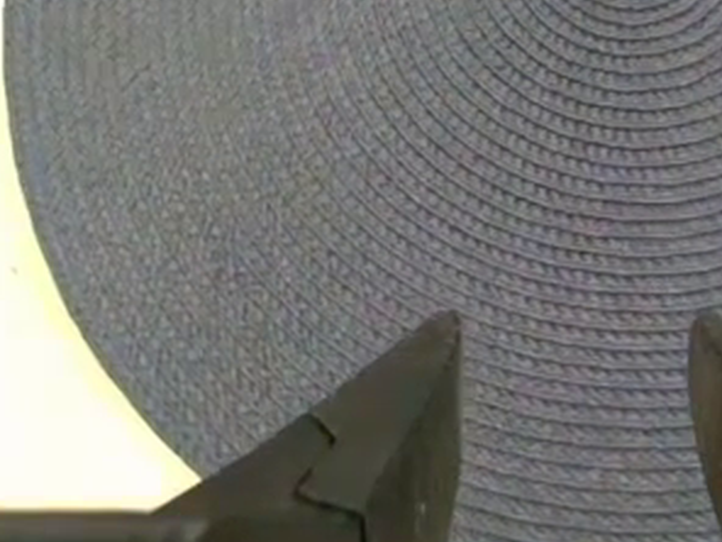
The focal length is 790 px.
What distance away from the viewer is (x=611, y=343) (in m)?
0.20

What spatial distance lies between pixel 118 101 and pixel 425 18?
0.09 meters

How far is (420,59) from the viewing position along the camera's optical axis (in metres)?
0.23

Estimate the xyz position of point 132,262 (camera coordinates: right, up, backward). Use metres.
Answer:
(-0.061, 0.003, -0.233)

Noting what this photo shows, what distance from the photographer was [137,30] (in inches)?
9.86

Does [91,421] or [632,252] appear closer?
[632,252]

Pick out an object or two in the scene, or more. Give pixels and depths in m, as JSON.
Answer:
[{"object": "round mat", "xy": [635, 86], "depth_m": 0.214}]

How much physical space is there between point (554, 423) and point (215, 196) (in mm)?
112

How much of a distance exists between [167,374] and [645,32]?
16.3 cm

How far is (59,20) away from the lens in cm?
25.6

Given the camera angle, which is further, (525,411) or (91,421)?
(91,421)

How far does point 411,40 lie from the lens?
23.2cm

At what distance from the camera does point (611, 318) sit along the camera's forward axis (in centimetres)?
20.2

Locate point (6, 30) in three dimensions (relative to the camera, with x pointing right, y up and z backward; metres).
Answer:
(-0.105, 0.073, -0.259)

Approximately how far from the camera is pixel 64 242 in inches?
9.39

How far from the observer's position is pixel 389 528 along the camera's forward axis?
66 millimetres

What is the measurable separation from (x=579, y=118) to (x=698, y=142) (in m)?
0.03

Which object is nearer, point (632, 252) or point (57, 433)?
point (632, 252)
